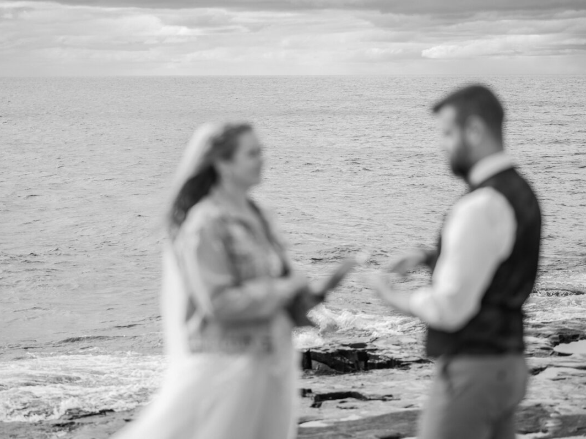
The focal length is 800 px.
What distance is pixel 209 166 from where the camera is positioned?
139 inches

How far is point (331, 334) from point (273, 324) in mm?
10889

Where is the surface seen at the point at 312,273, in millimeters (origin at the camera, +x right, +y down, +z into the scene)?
(529, 1512, 22246)

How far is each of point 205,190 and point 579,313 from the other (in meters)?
11.2

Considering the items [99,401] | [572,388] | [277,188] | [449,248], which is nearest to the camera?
[449,248]

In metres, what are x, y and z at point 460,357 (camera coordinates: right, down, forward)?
(0.71, 0.59, 3.41)

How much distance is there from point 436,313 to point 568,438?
13.4 feet

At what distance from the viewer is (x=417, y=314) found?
3273mm

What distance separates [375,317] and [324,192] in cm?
2572

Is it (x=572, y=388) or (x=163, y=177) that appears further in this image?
(x=163, y=177)

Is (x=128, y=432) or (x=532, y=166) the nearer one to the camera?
(x=128, y=432)

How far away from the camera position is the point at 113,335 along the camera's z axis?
1647 cm

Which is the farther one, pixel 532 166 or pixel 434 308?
pixel 532 166

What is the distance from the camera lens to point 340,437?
6.82 m

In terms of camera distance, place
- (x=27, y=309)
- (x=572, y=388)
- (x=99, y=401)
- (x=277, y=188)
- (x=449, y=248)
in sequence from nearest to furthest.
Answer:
(x=449, y=248) → (x=572, y=388) → (x=99, y=401) → (x=27, y=309) → (x=277, y=188)

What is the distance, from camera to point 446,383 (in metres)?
3.44

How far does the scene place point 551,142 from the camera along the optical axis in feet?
220

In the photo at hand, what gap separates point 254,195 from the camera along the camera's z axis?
39849 mm

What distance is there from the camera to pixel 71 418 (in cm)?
1005

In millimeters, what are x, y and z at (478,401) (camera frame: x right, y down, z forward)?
(787, 776, 3404)

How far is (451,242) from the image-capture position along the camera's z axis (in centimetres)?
317

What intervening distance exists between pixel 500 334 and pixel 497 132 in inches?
33.5

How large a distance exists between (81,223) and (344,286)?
15.8m
